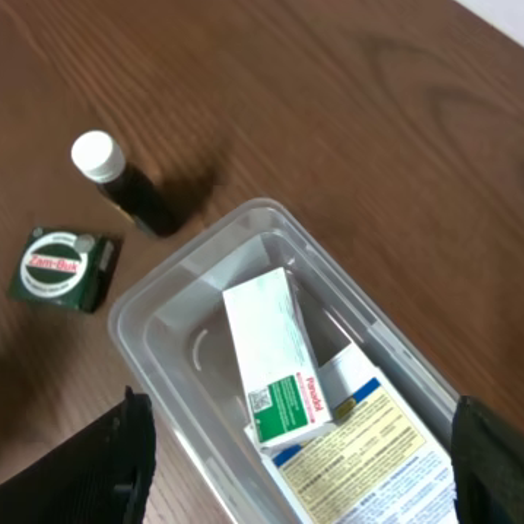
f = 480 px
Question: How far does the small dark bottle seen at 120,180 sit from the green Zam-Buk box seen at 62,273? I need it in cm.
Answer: 10.7 cm.

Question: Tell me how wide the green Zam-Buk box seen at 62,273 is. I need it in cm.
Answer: 7.0 cm.

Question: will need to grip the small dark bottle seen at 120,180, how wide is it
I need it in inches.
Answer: 1.1 in.

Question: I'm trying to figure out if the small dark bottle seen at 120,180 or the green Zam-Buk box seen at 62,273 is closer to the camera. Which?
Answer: The small dark bottle.

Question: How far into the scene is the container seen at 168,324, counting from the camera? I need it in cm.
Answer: 34.5 cm.

